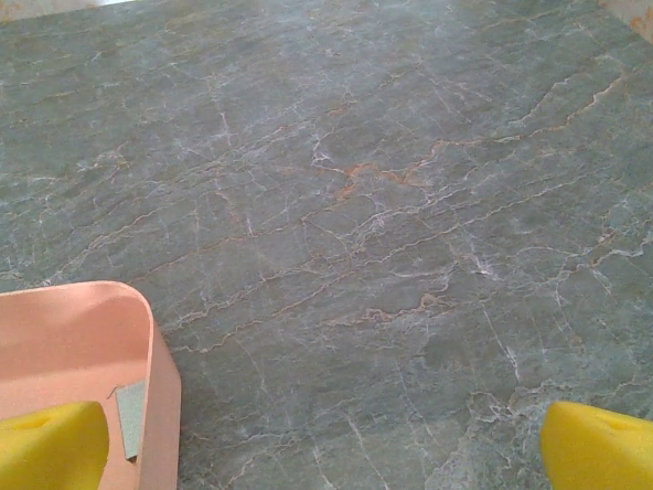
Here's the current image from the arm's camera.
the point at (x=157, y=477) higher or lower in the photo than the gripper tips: lower
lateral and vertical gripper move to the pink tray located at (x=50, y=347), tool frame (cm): 9.9 left and 2.2 down
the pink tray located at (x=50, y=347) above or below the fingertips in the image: above
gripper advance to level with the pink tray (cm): 5.6
